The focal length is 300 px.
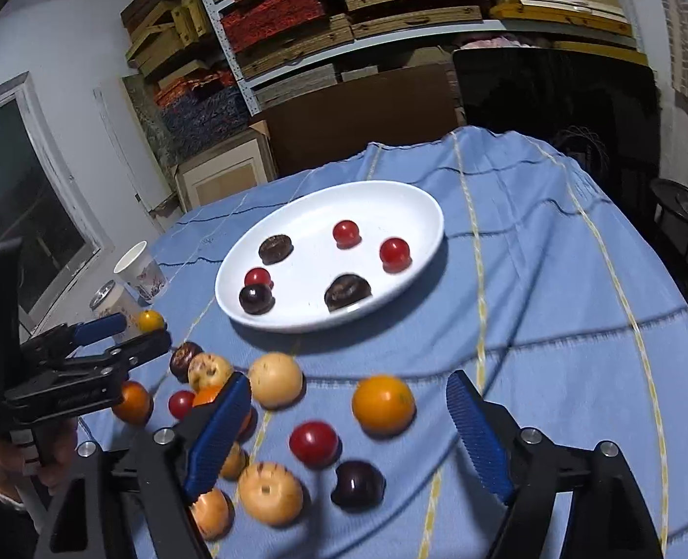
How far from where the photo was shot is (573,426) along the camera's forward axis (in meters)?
0.127

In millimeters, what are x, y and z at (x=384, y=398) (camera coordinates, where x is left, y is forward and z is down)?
(-23, 159, 67)

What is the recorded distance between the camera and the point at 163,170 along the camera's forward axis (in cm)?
143.1

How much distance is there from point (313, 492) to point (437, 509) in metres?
0.078

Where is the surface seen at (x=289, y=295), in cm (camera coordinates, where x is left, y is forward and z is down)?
(5.6, 30.4, 1.6)

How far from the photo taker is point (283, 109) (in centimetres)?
119.0

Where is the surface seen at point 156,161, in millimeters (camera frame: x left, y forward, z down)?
(1062, 1377, -681)

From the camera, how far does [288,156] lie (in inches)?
51.44

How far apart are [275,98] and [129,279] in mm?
1180

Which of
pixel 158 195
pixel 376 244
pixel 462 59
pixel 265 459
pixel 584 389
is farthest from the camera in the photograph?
pixel 158 195

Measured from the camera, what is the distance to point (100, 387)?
115 mm

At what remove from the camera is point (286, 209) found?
1.353 feet

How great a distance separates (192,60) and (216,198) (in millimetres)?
879

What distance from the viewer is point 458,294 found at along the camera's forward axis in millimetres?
243

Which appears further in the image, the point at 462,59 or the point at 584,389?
the point at 462,59

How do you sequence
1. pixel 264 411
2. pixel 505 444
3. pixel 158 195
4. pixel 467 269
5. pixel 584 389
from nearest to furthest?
pixel 505 444 < pixel 584 389 < pixel 264 411 < pixel 467 269 < pixel 158 195

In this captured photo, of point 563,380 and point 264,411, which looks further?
point 264,411

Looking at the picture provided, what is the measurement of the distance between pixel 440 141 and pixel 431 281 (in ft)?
1.253

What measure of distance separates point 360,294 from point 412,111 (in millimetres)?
1127

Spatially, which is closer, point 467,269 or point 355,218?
point 467,269

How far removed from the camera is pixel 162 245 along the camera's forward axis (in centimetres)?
61.6

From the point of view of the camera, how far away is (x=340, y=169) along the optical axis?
569 millimetres

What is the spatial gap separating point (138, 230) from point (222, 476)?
1.575 metres
